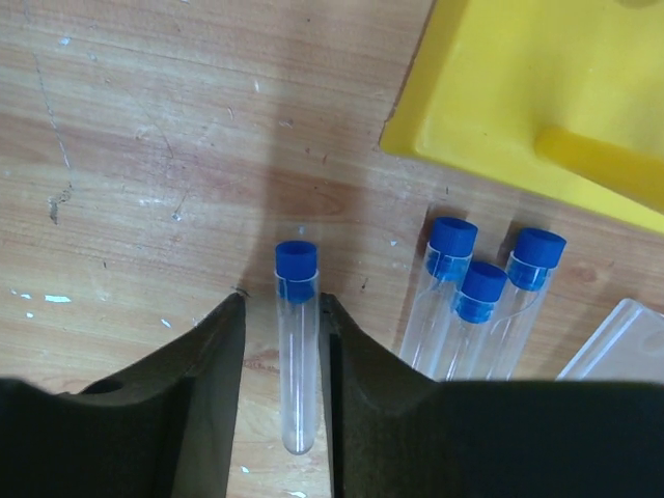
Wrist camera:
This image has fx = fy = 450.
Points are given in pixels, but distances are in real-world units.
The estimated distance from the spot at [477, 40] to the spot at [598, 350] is 11 centimetres.
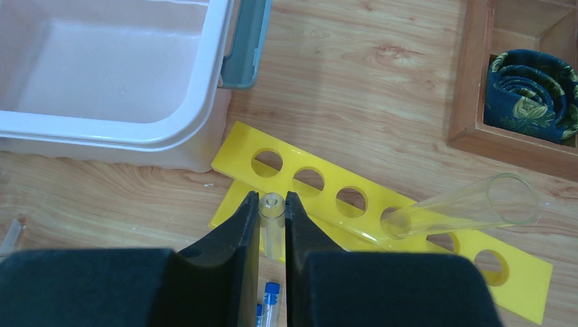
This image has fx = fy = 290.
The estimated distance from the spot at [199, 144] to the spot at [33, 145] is 14 centimetres.
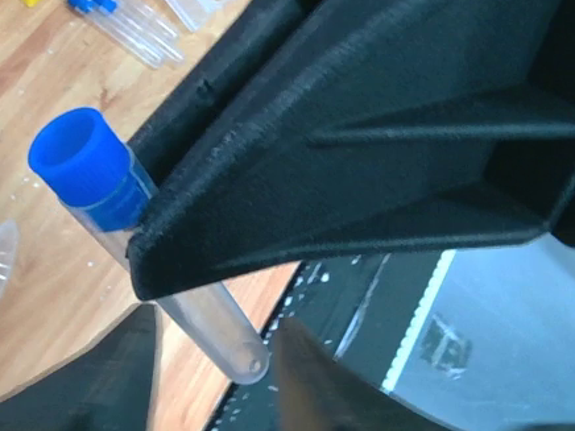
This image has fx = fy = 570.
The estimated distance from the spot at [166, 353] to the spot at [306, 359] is 32 centimetres.
